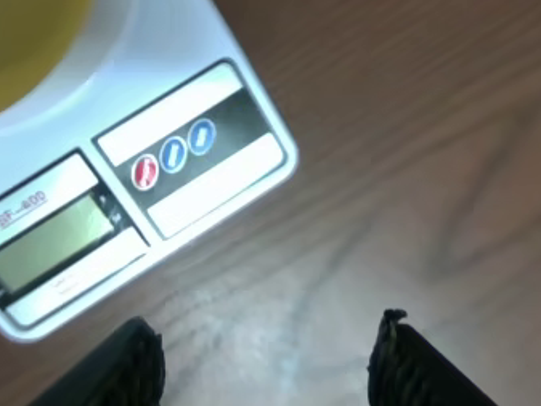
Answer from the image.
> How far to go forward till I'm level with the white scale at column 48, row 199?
11.8 centimetres
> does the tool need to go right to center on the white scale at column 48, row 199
no
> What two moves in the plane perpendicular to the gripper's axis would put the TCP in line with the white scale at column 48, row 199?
left by 9.2 centimetres, down by 3.5 centimetres
